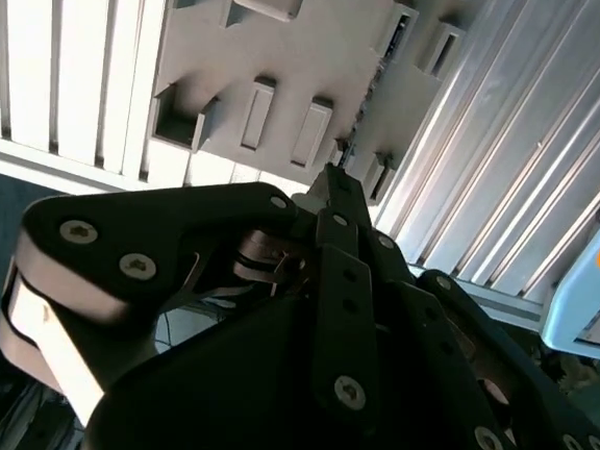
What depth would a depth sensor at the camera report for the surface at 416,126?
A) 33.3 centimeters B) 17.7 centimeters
A
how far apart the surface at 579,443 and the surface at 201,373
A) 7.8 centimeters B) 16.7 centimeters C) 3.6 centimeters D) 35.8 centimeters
A
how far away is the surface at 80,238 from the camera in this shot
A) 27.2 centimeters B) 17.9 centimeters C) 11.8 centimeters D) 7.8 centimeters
D
